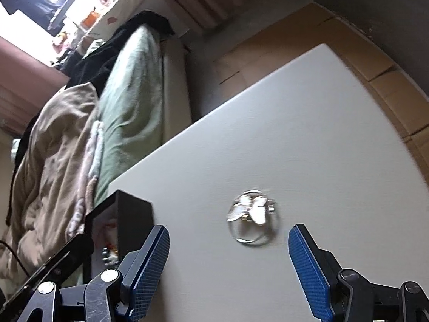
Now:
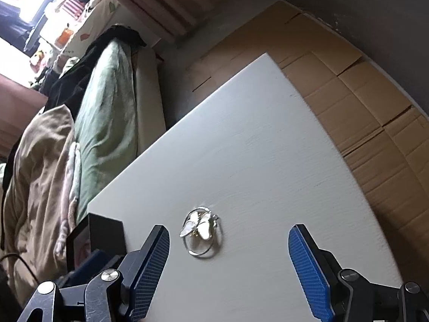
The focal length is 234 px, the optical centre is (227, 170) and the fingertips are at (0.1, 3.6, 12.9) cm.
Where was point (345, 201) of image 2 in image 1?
[411, 193]
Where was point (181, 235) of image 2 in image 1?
[229, 219]
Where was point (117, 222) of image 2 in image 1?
[146, 202]
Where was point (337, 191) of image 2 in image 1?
[403, 183]
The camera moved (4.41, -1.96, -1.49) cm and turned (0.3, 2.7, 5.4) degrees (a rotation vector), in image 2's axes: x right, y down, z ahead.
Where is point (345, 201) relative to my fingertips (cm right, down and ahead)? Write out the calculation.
In image 1: (411, 193)
Lens distortion: too large to triangulate
Depth ≈ 15.7 cm
Right of the camera ≈ 8.8 cm
Down from the camera ≈ 2.3 cm
From the fingertips = (right, down, depth) − fingertips = (8.8, 2.3, 15.7) − (0.1, 3.6, 12.9) = (8.7, -1.3, 2.8) cm
Between the fingers? no
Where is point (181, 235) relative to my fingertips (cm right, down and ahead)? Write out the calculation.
In image 1: (229, 219)
Lens distortion: small
Corrected for the turn = (229, 219) rotated by (-0.3, -2.7, -5.4) degrees = (223, 220)
Shift in x = 223 − 181 = 42 px
Pixels from centre = 223 − 227 = -4 px
Depth = (focal length × move right − pixels from centre × move ahead) ÷ shift = (234 × 4.41 − (-4) × (-1.49)) ÷ 42 = (1031.94 − 5.96) ÷ 42 = 1025.98 ÷ 42 = 24.4 cm
Right of the camera ≈ -4.9 cm
Down from the camera ≈ 7.0 cm
From the fingertips = (right, down, depth) − fingertips = (-4.9, 7.0, 24.4) − (0.1, 3.6, 12.9) = (-5.0, 3.4, 11.5) cm
Between the fingers? no
